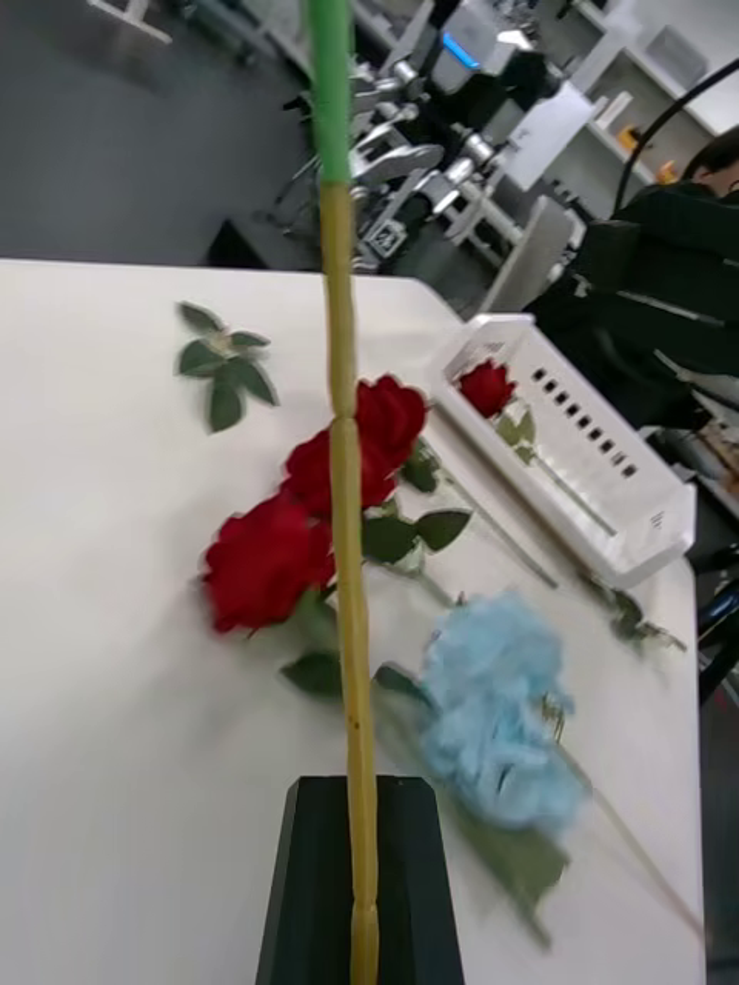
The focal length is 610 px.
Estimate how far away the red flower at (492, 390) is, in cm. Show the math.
Real size: about 6.6 cm
Edges: (472, 369), (506, 404)
Apparent size = sqrt((506 - 472)^2 + (404 - 369)^2) = 49 px
Distance = focal length * real size / apparent size = 610 * 6.6 / 49 = 82.2 cm
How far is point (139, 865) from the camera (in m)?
0.253
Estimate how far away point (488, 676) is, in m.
0.385
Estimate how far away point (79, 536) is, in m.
0.336
